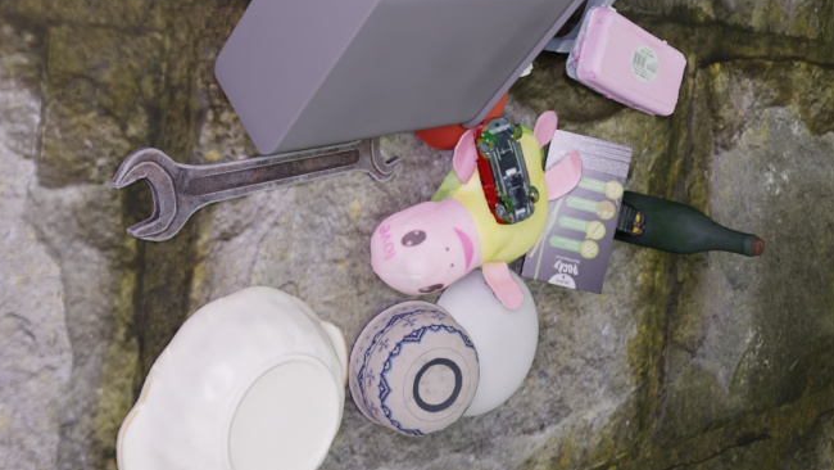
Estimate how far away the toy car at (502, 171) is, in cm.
98.9
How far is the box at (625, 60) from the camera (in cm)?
120.4
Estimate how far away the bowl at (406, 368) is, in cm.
101.7
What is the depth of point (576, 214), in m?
1.149
